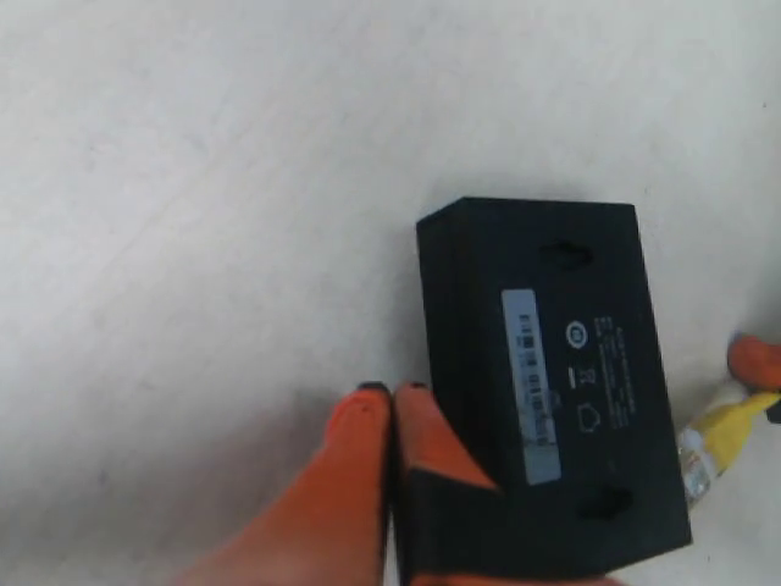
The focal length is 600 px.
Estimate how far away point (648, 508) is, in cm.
12.6
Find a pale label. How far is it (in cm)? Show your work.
Location: (532, 385)
Endpoints: (517, 289), (544, 482)
Apparent size = √((544 − 517)² + (482 − 289)²) = 195 px
True size ≈ 3.7 cm
Depth = focal length × true size ÷ apparent size = 600 × 3.7 ÷ 195 = 11.4 cm
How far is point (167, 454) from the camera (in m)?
0.109
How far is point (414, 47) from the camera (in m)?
0.154
